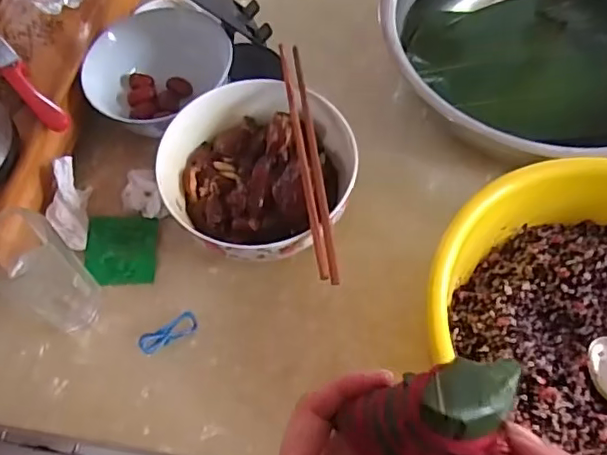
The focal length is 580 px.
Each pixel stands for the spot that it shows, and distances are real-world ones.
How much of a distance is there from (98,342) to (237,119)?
0.247 metres

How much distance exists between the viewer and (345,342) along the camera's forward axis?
0.511 m

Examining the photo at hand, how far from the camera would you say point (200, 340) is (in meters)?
0.511

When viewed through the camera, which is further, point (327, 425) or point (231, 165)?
point (231, 165)

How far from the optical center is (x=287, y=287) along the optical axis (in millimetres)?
531

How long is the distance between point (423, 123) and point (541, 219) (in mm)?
171

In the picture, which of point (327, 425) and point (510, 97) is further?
point (510, 97)

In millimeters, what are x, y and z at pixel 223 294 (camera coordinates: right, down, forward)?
(-74, 61, 530)

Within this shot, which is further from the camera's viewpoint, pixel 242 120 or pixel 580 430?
pixel 242 120

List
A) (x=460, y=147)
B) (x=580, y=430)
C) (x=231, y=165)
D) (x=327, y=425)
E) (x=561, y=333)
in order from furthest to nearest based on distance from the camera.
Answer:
(x=460, y=147), (x=231, y=165), (x=561, y=333), (x=580, y=430), (x=327, y=425)

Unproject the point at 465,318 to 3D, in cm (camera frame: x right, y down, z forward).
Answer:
(13.4, 7.5, 48.2)

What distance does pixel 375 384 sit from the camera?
25.4cm

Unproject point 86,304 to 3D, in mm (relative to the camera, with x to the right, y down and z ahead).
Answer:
(-191, 68, 505)

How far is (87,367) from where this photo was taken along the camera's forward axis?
1.653 feet

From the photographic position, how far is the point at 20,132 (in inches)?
20.92

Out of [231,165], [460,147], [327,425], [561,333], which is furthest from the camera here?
[460,147]

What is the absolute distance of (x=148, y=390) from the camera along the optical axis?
49.4cm

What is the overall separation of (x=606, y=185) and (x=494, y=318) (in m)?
0.143

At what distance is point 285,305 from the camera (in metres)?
0.523

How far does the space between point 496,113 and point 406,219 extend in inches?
6.20

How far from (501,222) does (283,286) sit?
0.657ft

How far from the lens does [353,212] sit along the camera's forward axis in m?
0.571

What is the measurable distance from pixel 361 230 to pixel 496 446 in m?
0.349
